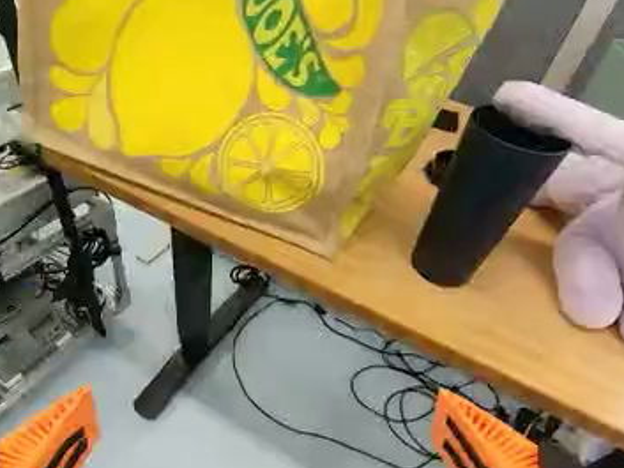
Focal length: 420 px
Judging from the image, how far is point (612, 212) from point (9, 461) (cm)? 55.3 cm
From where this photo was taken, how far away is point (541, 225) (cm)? 60.2 cm
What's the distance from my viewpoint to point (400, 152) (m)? 0.452 m
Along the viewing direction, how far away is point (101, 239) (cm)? 94.5 cm
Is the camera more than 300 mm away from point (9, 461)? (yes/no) no
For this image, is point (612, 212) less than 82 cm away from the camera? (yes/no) yes
